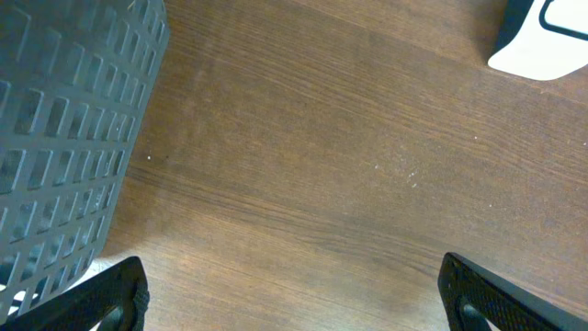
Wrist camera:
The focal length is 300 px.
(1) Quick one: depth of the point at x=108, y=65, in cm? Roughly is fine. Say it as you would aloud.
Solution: twenty-four centimetres
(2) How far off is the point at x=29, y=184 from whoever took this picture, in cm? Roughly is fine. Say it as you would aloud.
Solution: nineteen centimetres
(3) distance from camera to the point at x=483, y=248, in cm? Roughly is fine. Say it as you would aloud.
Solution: thirty-eight centimetres
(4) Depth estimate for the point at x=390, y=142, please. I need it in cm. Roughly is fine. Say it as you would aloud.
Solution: thirty-seven centimetres
